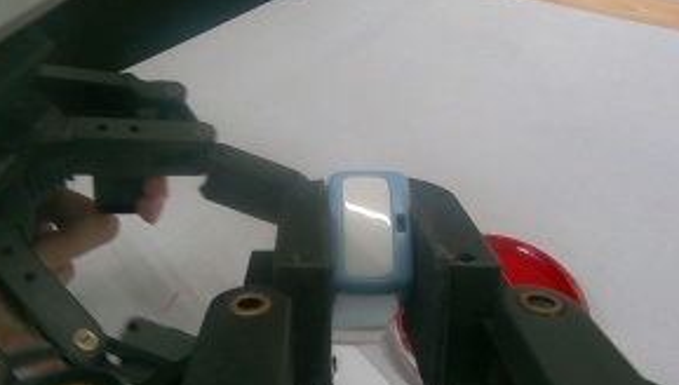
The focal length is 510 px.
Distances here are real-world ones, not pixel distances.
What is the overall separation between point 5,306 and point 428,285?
0.377ft

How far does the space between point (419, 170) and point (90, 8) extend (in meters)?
1.02

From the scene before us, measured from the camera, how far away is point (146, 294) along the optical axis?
26.6 cm

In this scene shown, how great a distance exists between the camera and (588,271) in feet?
0.77

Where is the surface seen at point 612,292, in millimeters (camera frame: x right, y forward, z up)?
(118, 225, -43)

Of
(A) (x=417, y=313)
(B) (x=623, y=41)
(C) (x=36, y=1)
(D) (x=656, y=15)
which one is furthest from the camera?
(D) (x=656, y=15)

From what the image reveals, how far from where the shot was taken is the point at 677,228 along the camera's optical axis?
24.5 centimetres

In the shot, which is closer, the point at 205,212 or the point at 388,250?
the point at 388,250

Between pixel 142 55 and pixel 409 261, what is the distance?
1233 mm

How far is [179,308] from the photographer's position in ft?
0.84

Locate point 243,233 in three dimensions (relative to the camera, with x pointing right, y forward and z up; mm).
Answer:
(-55, 287, -23)

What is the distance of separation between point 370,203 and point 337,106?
0.28 meters

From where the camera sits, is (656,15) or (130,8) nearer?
(656,15)

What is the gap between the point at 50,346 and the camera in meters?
0.12

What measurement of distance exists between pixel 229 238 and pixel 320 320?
0.22 metres

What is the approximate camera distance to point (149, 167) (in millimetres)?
170

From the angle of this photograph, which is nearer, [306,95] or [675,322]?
[675,322]

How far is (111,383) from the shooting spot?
2.27 inches

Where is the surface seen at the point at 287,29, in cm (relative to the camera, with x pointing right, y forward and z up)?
(-4.9, 47.5, 15.2)

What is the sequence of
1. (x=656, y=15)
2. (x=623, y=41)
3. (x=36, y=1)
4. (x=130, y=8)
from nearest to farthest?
(x=36, y=1)
(x=623, y=41)
(x=656, y=15)
(x=130, y=8)

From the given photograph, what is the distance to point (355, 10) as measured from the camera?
48.2 centimetres

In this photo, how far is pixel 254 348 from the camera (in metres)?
0.06

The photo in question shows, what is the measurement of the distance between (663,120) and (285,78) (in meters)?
0.26
